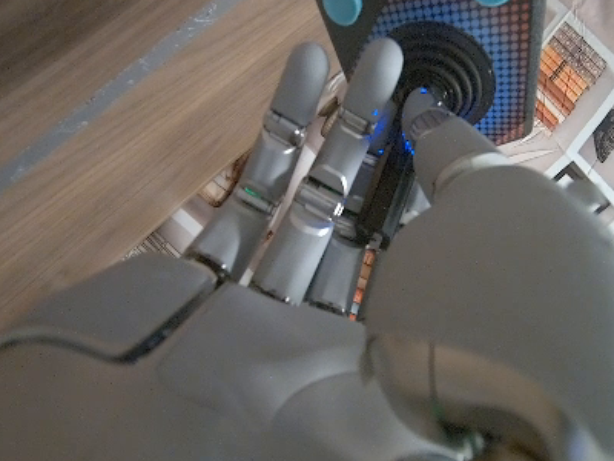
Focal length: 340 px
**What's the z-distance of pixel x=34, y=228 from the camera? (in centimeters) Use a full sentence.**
Along the camera's viewing axis, pixel x=34, y=228 is 34.7 cm out.

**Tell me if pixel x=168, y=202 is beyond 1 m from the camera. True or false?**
False

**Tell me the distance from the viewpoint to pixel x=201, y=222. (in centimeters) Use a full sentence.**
In this image, the depth of pixel x=201, y=222 is roughly 55.2 cm.

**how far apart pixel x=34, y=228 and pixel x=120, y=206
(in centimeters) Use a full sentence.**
Measured in 3D, the distance from pixel x=34, y=228 to pixel x=120, y=206 is 8.3 cm.

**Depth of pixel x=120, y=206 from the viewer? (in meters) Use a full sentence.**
Pixel x=120, y=206 sits 0.419 m from the camera.

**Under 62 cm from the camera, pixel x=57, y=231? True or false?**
True

